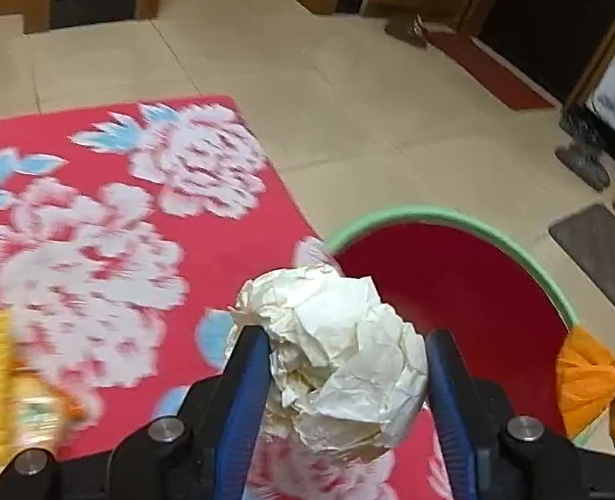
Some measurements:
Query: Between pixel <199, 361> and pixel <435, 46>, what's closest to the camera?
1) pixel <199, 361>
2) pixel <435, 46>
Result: 1
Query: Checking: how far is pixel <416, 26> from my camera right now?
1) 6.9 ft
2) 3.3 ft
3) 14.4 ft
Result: 1
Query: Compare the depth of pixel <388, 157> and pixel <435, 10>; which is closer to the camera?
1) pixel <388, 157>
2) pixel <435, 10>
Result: 1
